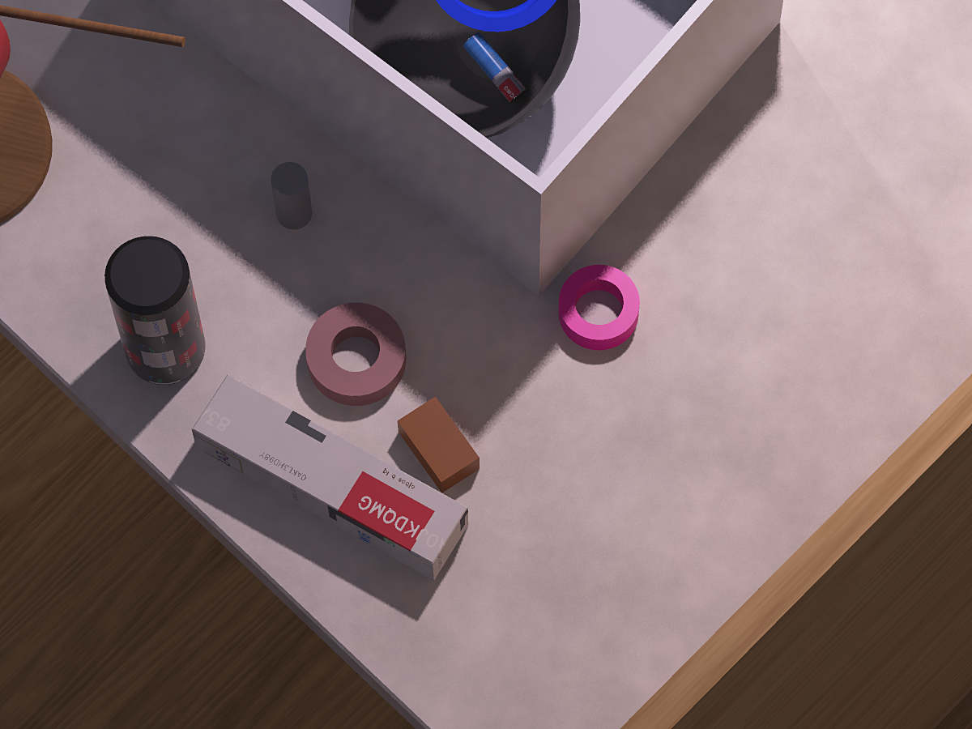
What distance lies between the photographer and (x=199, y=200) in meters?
2.403

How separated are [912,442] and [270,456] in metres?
0.473

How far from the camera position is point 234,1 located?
91.81 inches

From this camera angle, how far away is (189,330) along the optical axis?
2291 mm

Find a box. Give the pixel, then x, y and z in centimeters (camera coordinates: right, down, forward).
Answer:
(330, 477), at (-9.9, 7.2, 229.4)

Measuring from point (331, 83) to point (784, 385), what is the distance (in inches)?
13.99

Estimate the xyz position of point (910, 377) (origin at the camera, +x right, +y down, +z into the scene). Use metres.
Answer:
(0.279, 0.008, 2.355)

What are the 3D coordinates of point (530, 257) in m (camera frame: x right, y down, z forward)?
(0.029, -0.069, 2.327)

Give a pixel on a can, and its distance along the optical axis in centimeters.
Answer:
(155,309), 223.3 centimeters

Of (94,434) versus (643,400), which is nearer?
(643,400)

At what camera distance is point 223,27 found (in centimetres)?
239.2

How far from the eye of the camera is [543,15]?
239.2 centimetres

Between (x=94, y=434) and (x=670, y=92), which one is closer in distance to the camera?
(x=670, y=92)

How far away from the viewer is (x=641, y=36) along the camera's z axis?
8.005 feet

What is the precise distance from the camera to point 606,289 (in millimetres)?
2374

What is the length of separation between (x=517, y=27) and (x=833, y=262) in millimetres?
270

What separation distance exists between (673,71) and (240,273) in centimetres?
32.3

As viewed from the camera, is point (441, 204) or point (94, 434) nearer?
point (441, 204)

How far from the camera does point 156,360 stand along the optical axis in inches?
90.95
